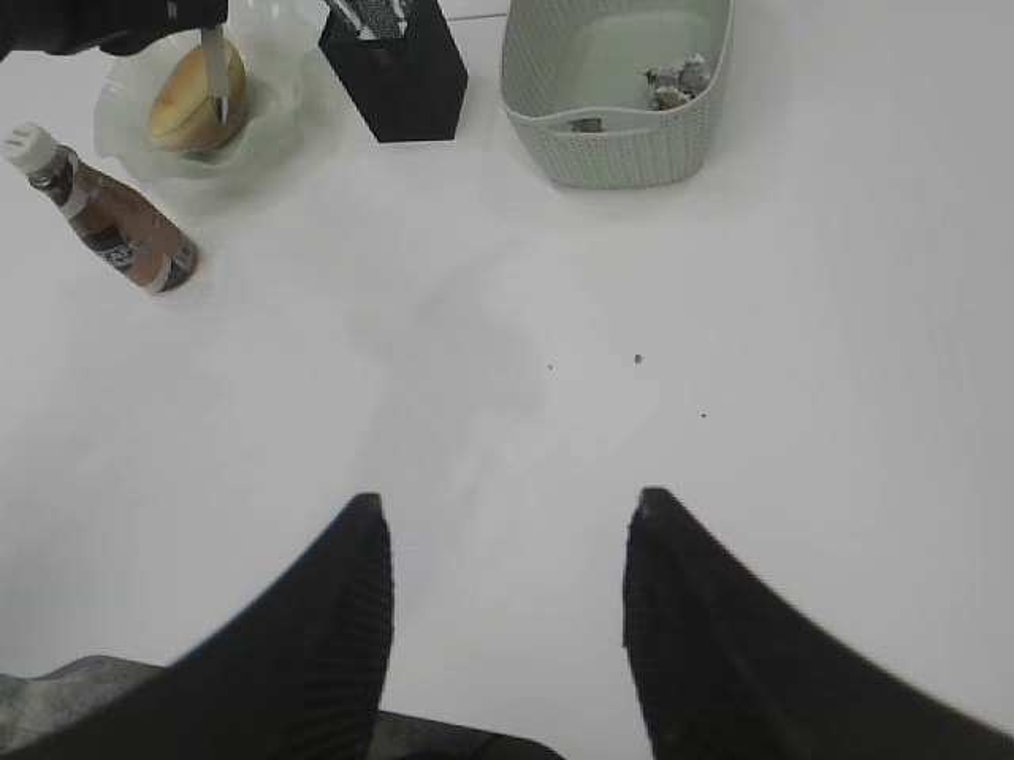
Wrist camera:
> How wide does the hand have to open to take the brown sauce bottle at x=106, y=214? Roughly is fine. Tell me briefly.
Around 2 inches, I'd say.
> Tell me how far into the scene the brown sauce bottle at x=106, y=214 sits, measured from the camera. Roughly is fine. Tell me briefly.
Roughly 23 inches.
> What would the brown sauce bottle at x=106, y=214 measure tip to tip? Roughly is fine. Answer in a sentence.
I'd put the brown sauce bottle at x=106, y=214 at 7 inches.
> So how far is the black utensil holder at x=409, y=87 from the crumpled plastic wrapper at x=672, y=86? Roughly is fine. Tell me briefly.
Somewhere around 8 inches.
